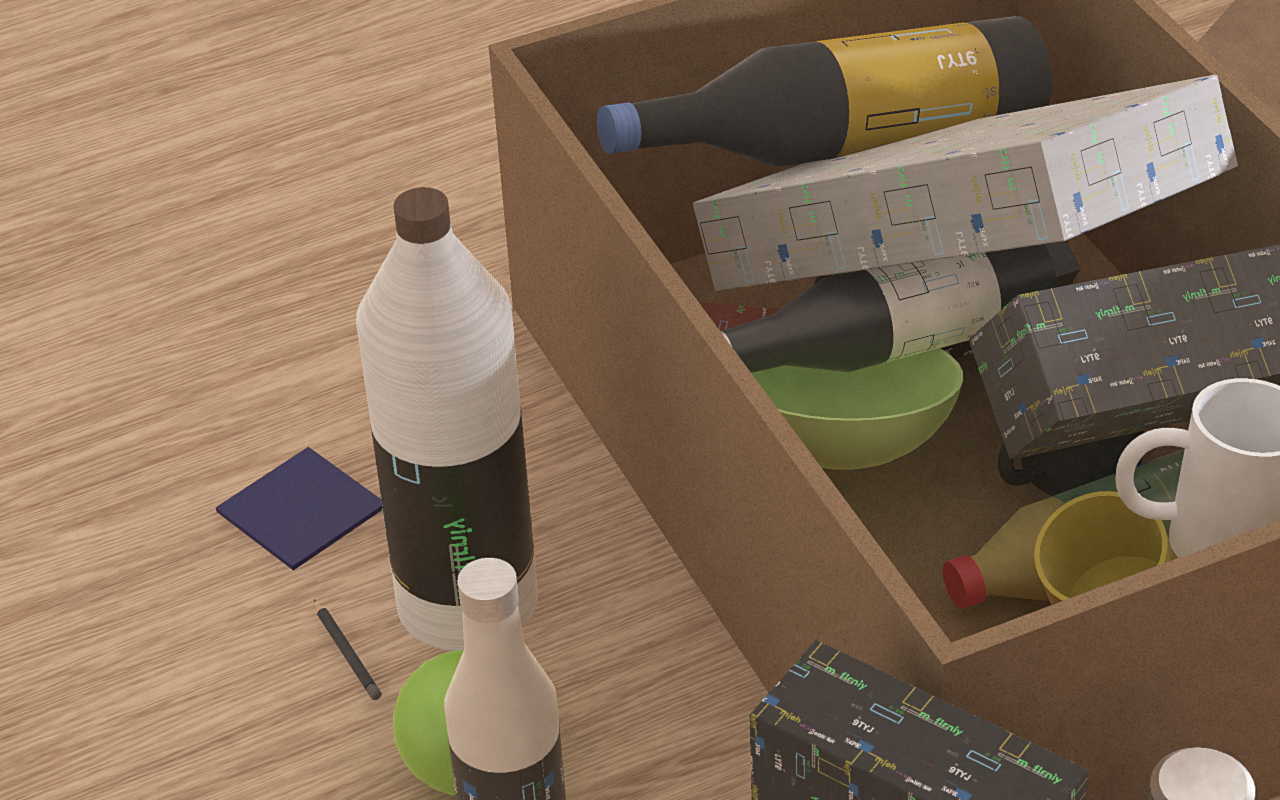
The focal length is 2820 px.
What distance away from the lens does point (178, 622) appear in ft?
5.726

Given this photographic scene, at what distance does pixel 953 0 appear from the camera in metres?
1.941

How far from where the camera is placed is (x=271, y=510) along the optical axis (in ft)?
5.938

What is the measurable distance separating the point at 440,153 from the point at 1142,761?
79.9cm

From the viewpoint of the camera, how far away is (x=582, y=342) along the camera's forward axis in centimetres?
182.1

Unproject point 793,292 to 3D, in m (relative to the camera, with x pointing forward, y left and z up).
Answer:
(1.952, -0.106, 0.074)

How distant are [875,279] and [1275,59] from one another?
51.1 cm

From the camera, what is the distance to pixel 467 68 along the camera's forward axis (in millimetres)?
2171

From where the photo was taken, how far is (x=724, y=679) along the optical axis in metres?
1.692

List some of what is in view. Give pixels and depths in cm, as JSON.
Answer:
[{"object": "bottle", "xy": [444, 420], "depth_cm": 159.0}]

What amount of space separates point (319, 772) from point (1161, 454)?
0.579 m

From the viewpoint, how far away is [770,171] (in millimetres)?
1966

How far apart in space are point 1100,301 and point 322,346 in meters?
0.573

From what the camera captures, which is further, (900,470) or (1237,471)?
(900,470)

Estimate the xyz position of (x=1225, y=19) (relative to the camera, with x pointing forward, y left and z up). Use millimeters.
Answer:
(2111, -438, 285)

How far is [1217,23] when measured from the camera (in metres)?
2.107

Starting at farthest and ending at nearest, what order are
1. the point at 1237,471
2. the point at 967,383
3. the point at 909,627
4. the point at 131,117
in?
1. the point at 131,117
2. the point at 967,383
3. the point at 1237,471
4. the point at 909,627

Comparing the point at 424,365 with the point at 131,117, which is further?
the point at 131,117
